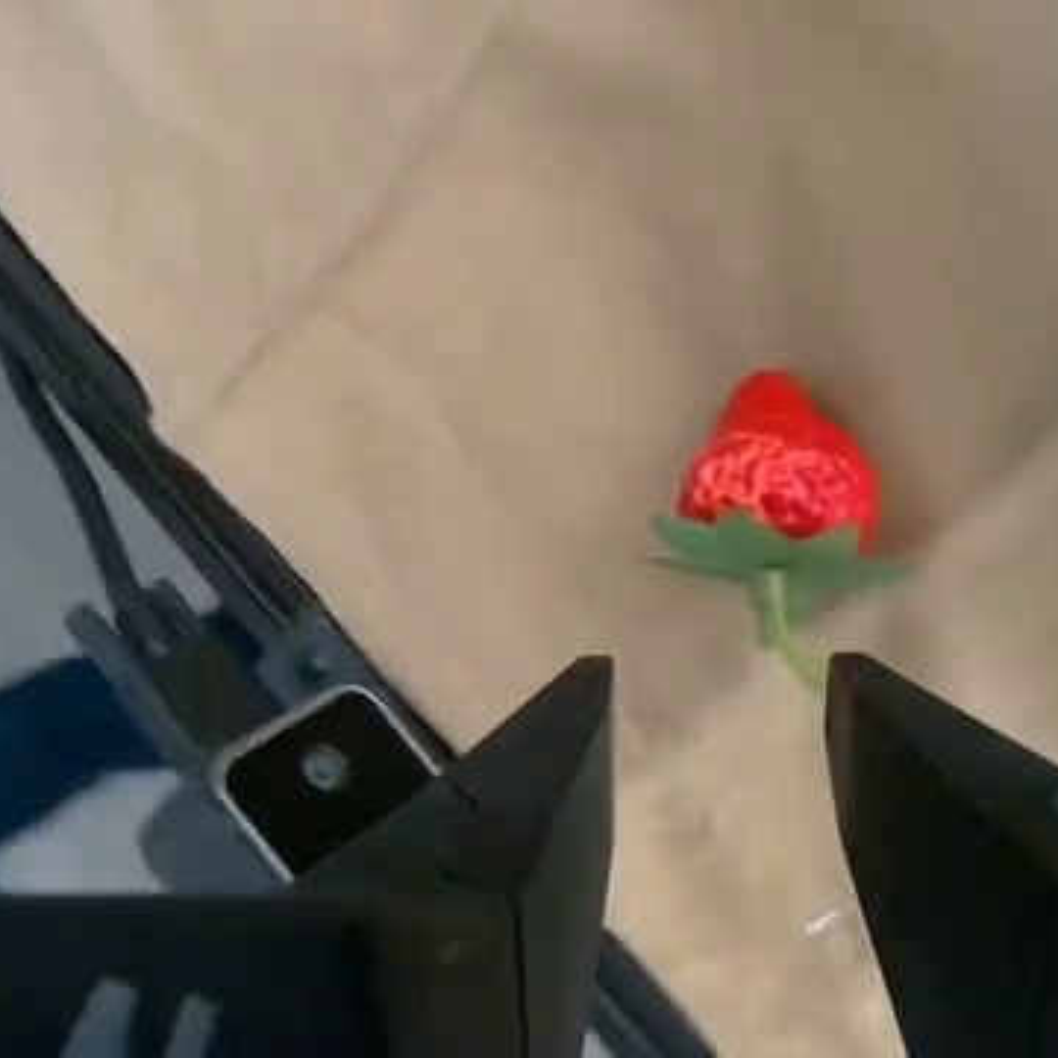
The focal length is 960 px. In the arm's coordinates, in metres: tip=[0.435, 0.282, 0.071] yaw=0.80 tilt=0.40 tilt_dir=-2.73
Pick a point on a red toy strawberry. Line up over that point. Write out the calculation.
Red toy strawberry: pixel (771, 530)
Where the gripper would land: (828, 574)
Offset right in the image ≈ -0.008 m
Offset up in the image ≈ 0.009 m
Image right, in the arm's axes = (cos(yaw), sin(yaw)) = (cos(0.80), sin(0.80)) = (0.697, 0.717)
Image up, in the arm's axes = (-sin(yaw), cos(yaw)) = (-0.717, 0.697)
Move = offset right × image right + offset up × image up = -0.008 × (0.697, 0.717) + 0.009 × (-0.717, 0.697) = (-0.012, 0.001) m
Target = tip + move = (0.435, 0.282) + (-0.012, 0.001) = (0.423, 0.283) m
Distance to move = √((-0.012)² + 0.001²) = 0.012 m
Already lined up (within 0.02 m)? 0.012 < 0.02, so yes
